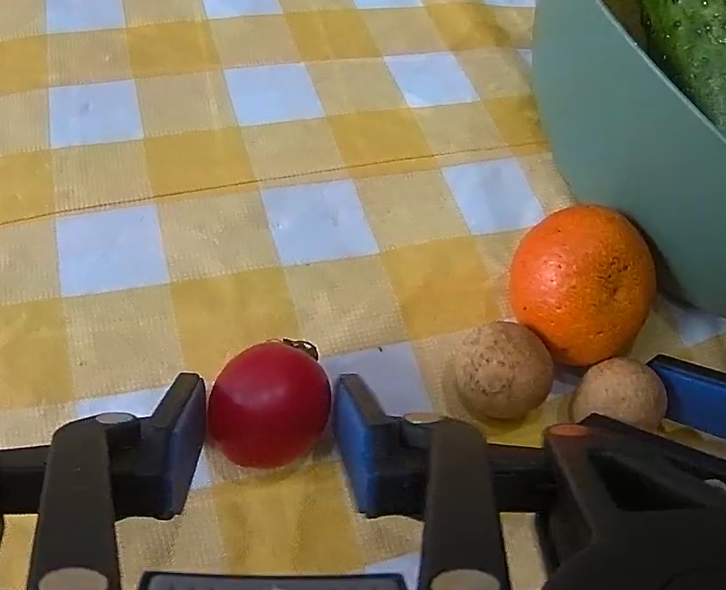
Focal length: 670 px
What's the camera depth reading for the spot at pixel (433, 223)?
A. 31.1 in
B. 8.3 in
C. 16.0 in
B. 8.3 in
Depth to the spot at pixel (226, 491), please.
A. 6.2 in
B. 4.1 in
A. 6.2 in
Now find how far the spot at pixel (625, 516) is from the spot at pixel (292, 133).
A. 4.1 in
B. 6.7 in
B. 6.7 in
If I drew a straight line from the spot at pixel (242, 391) to the spot at pixel (313, 505), how long would it be?
A. 1.5 in
B. 3.1 in
A. 1.5 in
What's the front-to-back distance from the spot at pixel (242, 391) to the spot at pixel (292, 133), relative to the camera?
A. 5.0 in
B. 2.8 in
C. 8.8 in
D. 1.6 in
B. 2.8 in
the spot at pixel (625, 516) or the spot at pixel (313, 505) nearer to camera
A. the spot at pixel (313, 505)
B. the spot at pixel (625, 516)
B. the spot at pixel (625, 516)
For this image, determine the depth of the spot at pixel (94, 239).
A. 22.2 in
B. 39.2 in
C. 12.6 in
D. 7.1 in
D. 7.1 in
